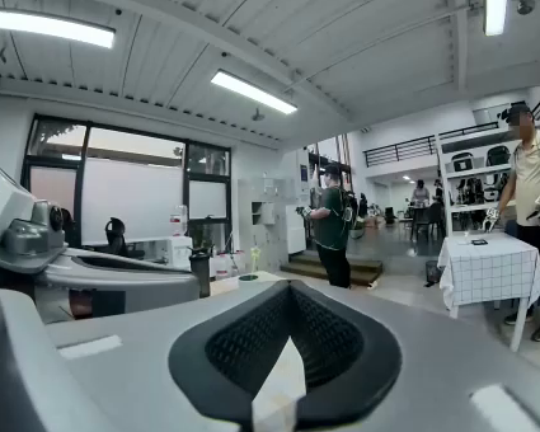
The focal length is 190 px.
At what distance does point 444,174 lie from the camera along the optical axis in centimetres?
169.5

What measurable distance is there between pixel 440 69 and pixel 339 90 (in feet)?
4.915

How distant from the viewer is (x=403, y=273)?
2.614m

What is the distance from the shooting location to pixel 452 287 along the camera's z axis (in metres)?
0.891

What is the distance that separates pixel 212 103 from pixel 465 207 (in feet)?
12.240

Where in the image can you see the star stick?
(254,262)

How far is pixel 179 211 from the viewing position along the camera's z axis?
2738 mm

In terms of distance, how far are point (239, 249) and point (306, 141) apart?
2.625 metres

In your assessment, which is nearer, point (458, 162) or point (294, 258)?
point (458, 162)

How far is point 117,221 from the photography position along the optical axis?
1.769 metres

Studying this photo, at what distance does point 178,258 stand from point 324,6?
3360 mm

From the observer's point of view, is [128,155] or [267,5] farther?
[128,155]

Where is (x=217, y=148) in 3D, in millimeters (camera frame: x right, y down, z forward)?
(-1091, -1364, 3743)

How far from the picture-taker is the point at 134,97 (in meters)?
2.227

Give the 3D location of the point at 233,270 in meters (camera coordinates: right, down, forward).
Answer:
(-0.665, 0.976, 3.484)

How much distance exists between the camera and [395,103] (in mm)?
2421

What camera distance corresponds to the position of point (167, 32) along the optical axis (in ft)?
4.127
